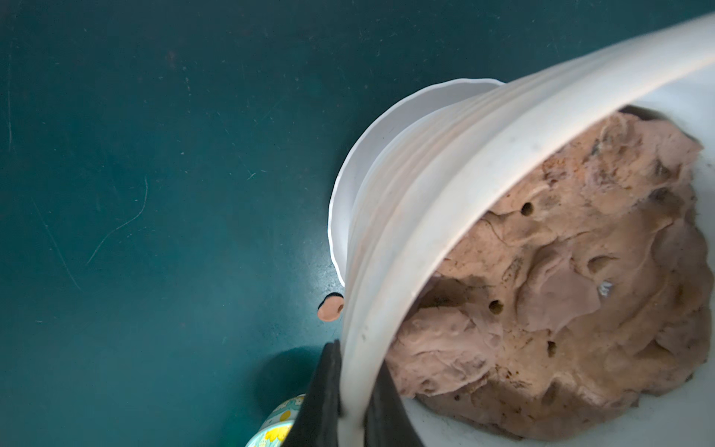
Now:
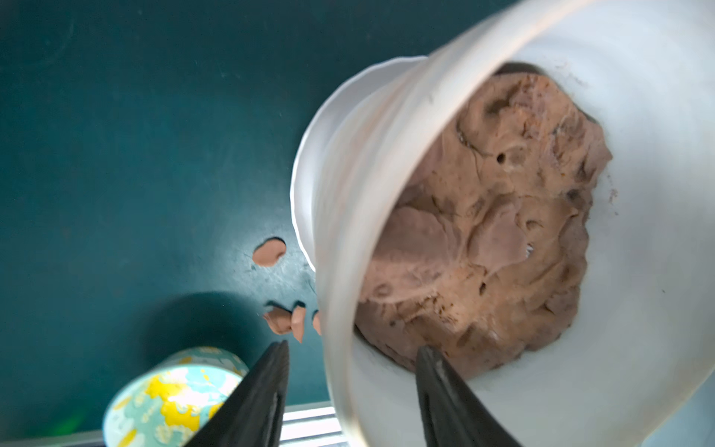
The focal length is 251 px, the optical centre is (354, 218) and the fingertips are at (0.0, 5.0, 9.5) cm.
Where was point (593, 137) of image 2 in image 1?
[659, 137]
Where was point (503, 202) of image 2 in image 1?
[546, 256]
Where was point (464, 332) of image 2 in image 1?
[547, 391]
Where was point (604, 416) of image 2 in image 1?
out of view
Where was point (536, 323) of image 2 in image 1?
[647, 368]
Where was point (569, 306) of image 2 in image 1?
[694, 341]
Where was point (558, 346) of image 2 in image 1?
[693, 388]
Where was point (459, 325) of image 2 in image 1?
[536, 388]
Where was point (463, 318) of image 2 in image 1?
[537, 382]
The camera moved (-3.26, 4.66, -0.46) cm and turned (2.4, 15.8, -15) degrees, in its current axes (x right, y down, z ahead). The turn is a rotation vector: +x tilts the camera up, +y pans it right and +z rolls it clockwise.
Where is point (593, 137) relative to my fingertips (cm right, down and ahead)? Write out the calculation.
In image 1: (659, 137)
Lens distortion: small
Without the rotation = (659, 137) rotated by (-2.4, -15.8, 15) degrees = (534, 220)
Shift in y = 220 − 137 = 83 px
Pixels from centre = 220 − 218 = 2 px
Depth = (focal length × move down − pixels from centre × move ahead) / shift = (251 × 4.66 − 2 × (-0.46)) / 83 = (1169.66 − (-0.92)) / 83 = 1170.58 / 83 = 14.1 cm
Right of the camera ≈ 13.5 cm
Down from the camera ≈ -4.3 cm
From the fingertips = (right, down, depth) − fingertips = (13.5, -4.3, 14.1) − (0.0, 5.0, 9.5) = (13.5, -9.3, 4.6) cm
Would the fingertips close on that exact spot? no
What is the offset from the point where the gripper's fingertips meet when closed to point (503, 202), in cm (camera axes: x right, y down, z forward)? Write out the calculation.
In image 1: (546, 256)
Lens distortion: small
Without the rotation = (546, 256) rotated by (-2.4, -15.8, 15) degrees = (441, 295)
Shift in y = 295 − 202 = 93 px
Pixels from centre = 295 − 218 = 77 px
Depth = (focal length × move down − pixels from centre × move ahead) / shift = (251 × 4.66 − 77 × (-0.46)) / 93 = (1169.66 − (-35.42)) / 93 = 1205.08 / 93 = 13.0 cm
Right of the camera = (x − centre x) × depth / focal length = (503 − 354) × 13.0 / 251 = 7.7 cm
Down from the camera = (y − centre y) × depth / focal length = (202 − 218) × 13.0 / 251 = -0.8 cm
From the fingertips = (right, down, depth) − fingertips = (7.7, -0.8, 13.0) − (0.0, 5.0, 9.5) = (7.7, -5.8, 3.5) cm
Would the fingertips close on that exact spot? no
